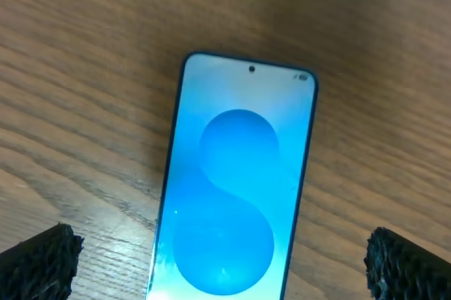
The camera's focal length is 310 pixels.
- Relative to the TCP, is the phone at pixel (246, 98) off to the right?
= Yes
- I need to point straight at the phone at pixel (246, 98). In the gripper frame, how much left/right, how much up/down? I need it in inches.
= right 0.5, then up 0.9
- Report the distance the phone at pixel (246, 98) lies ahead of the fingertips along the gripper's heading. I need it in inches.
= 2.9
